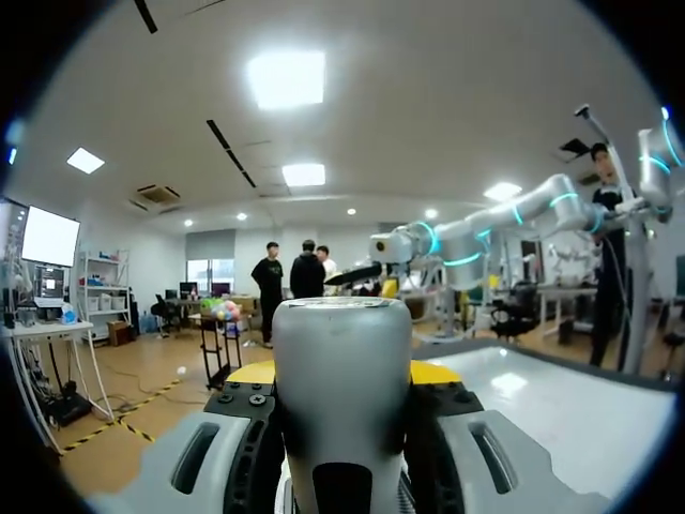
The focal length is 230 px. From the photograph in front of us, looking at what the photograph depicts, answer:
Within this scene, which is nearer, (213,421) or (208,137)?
(213,421)

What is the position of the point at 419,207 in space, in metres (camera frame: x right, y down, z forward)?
(1.497, -1.207, 4.496)

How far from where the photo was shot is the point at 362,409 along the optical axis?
0.066 metres

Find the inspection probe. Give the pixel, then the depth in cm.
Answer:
(343, 337), 6.8 cm

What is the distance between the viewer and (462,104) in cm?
161.5

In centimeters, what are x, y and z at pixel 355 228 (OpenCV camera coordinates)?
(18.2, -79.8, 497.9)

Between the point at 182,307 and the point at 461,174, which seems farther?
the point at 182,307

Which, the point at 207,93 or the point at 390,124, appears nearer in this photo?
the point at 207,93

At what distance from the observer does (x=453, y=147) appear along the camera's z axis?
7.916 ft

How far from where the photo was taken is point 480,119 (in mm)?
1779

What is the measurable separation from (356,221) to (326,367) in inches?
203.11

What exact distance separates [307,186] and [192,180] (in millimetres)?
1925

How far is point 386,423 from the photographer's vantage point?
2.67 inches

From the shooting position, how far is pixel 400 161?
2.858m

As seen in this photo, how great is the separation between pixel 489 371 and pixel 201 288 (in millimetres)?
5492

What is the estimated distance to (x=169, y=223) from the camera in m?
3.869

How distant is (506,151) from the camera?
7.466ft

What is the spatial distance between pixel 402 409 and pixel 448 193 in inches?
178.84
